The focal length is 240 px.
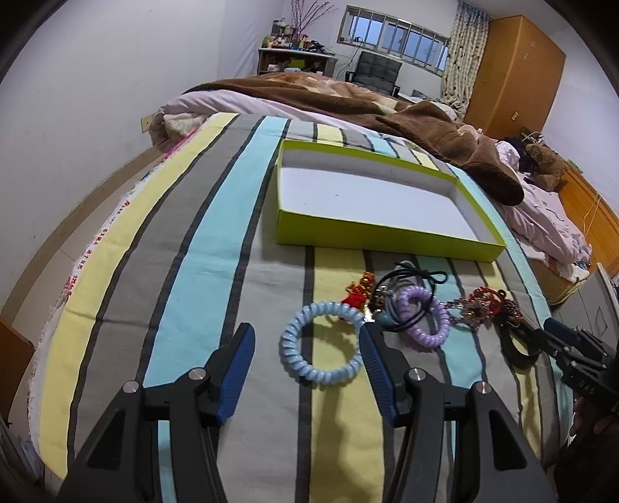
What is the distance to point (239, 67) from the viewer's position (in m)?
1.52

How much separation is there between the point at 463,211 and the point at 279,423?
0.36 meters

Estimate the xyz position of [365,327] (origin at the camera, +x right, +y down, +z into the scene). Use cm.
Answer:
(2.9, 3.0, 11.3)

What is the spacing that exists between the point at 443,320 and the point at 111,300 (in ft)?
0.86

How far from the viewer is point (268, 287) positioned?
170mm

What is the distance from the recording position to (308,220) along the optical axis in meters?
0.18

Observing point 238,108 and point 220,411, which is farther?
point 238,108

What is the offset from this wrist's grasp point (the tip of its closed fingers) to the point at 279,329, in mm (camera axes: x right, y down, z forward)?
(-17, 6, 21)

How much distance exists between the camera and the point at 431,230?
0.823 feet

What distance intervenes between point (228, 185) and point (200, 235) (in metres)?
0.08

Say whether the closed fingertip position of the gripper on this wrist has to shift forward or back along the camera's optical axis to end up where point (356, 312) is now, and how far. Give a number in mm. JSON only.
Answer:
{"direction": "forward", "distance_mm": 22}

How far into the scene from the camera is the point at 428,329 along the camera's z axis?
0.17m

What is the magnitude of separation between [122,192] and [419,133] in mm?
1393

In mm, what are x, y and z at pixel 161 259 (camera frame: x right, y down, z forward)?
(-115, -5, 165)

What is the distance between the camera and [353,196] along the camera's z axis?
0.26 m

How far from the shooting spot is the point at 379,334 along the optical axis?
0.10 meters

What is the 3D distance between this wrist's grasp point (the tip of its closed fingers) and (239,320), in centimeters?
4.7

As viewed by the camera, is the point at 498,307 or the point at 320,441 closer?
the point at 320,441

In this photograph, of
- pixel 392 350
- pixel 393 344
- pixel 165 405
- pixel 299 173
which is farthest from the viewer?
pixel 299 173

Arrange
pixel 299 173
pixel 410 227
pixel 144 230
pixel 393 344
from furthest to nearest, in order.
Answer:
pixel 299 173 > pixel 410 227 > pixel 144 230 > pixel 393 344

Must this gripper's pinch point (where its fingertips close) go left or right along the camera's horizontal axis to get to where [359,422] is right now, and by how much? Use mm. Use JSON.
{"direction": "right", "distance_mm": 32}

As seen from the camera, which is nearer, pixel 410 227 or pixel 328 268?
pixel 328 268

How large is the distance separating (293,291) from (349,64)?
2809 millimetres

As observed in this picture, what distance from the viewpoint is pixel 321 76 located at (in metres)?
1.33

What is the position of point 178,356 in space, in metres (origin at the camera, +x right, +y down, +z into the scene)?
(-0.078, 0.055, 0.125)

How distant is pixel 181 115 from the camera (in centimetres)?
51.4

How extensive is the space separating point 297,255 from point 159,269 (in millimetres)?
112
